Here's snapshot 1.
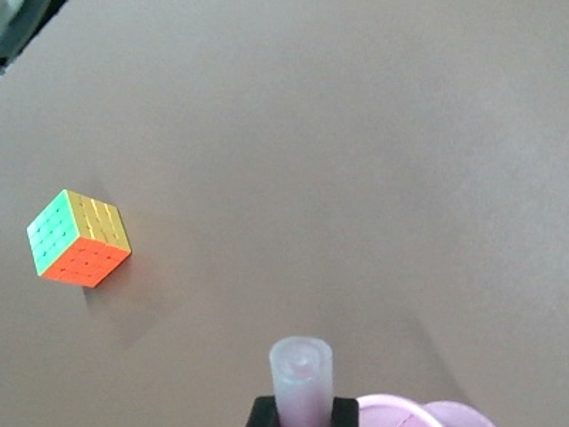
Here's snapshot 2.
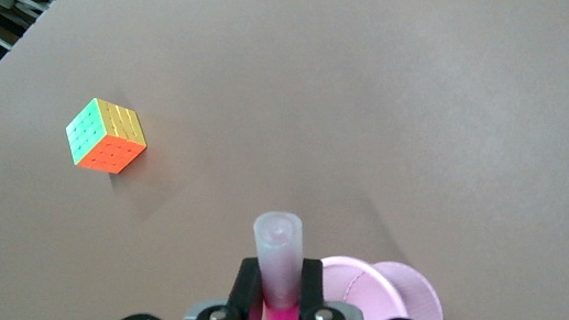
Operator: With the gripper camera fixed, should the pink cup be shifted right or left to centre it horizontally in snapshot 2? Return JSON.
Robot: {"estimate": "left"}
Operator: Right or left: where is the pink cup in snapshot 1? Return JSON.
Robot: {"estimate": "right"}
